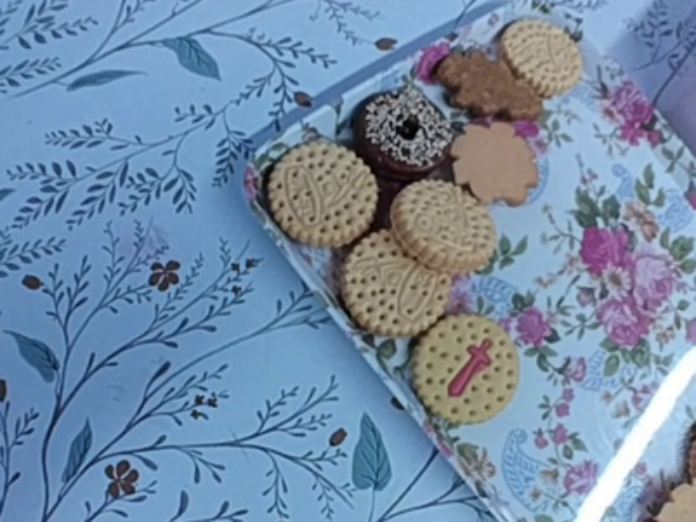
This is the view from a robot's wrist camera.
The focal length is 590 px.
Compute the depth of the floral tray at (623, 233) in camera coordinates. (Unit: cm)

28.9 centimetres

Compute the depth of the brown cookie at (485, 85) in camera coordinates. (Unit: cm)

28.2 centimetres

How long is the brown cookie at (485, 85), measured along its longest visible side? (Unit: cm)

5.7 centimetres

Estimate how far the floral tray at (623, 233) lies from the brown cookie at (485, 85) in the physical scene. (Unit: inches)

4.1 inches

